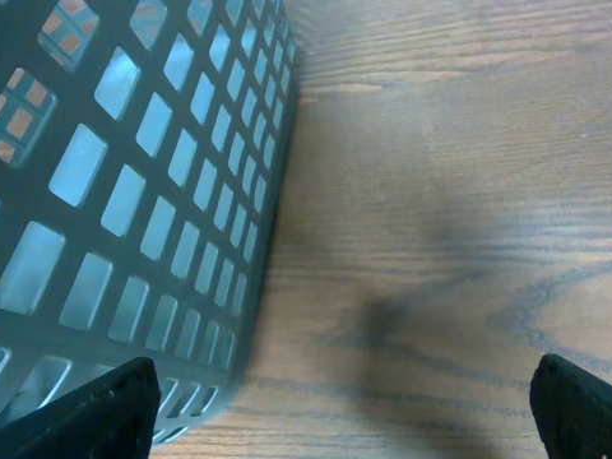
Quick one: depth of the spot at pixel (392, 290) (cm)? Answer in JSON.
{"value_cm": 28.1}
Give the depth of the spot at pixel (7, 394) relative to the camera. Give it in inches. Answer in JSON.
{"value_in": 4.8}
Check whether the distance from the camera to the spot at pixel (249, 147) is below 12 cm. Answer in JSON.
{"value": false}
